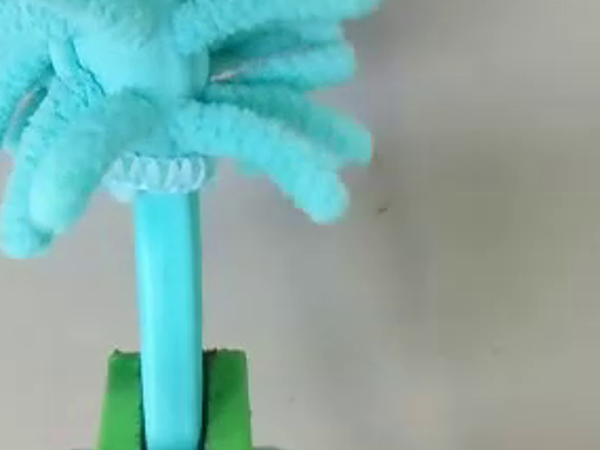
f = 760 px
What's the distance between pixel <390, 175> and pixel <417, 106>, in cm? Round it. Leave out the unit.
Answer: 3
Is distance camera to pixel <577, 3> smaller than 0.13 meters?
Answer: no
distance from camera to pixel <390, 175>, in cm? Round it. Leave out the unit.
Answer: 34
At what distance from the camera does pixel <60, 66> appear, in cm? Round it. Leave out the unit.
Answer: 10
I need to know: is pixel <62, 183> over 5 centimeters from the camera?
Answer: yes
